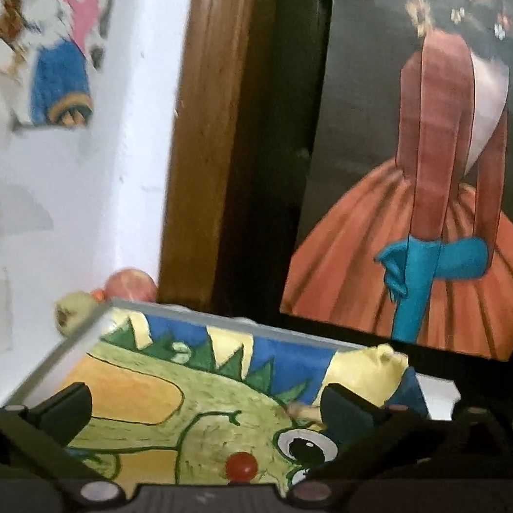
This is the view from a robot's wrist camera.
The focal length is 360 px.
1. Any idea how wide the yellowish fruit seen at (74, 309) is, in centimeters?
That'd be about 5.3 centimeters.
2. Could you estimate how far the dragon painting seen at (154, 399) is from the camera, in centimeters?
I'd say 32.4 centimeters.
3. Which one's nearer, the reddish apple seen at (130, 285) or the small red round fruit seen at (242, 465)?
The small red round fruit is the nearer one.
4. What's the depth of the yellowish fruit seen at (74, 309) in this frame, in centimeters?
The yellowish fruit seen at (74, 309) sits about 38.0 centimeters away.
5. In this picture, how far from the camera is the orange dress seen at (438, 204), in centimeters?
About 56.1 centimeters from the camera.
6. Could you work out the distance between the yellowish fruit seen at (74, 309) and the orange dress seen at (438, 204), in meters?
About 0.636 meters, straight-line.
